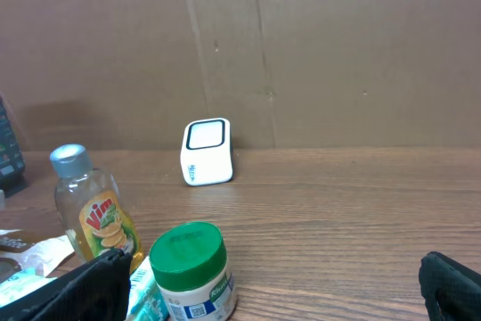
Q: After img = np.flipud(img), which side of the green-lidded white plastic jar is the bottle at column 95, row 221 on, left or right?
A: left
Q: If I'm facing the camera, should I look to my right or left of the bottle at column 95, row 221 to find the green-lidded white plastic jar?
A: left
